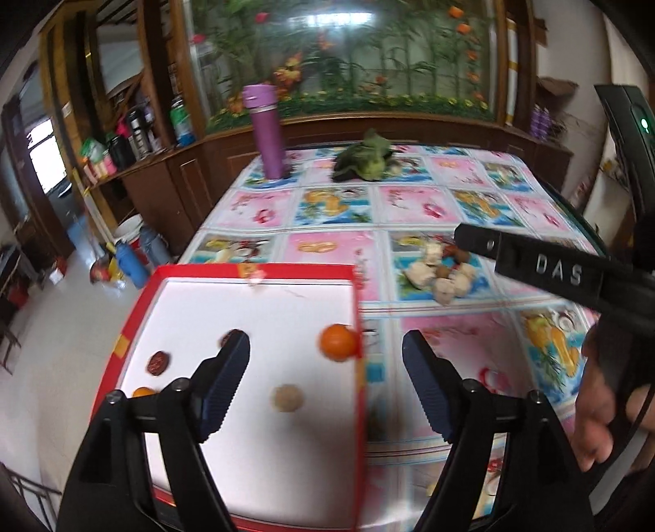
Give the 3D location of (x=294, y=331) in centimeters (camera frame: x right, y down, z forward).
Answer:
(-3.1, 6.3, 24.9)

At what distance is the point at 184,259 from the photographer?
0.34 metres

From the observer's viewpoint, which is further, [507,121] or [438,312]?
[507,121]

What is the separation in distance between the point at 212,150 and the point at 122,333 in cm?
135.1

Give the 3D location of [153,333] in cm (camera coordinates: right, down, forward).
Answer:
(-20.6, 7.7, 24.5)

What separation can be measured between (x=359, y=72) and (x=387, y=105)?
0.801 ft

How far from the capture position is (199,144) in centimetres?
120.1

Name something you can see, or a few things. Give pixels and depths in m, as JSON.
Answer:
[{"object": "beige ball", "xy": [287, 398], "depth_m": 0.183}, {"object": "round orange fruit", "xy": [338, 342], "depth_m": 0.207}, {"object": "red-rimmed white tray", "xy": [254, 271], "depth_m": 0.278}]

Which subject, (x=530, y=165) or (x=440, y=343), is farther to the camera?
(x=530, y=165)

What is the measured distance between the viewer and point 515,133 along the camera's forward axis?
100.8cm

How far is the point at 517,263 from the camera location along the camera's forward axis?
3.11 inches

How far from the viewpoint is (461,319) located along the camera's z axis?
24.2cm

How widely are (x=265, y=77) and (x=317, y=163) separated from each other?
36.88 inches

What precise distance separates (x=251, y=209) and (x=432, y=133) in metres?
1.19

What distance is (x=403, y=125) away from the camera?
3.697ft

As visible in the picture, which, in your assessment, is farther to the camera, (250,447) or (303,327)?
(303,327)

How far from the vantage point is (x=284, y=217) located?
1.356 ft

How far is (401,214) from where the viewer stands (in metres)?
0.39
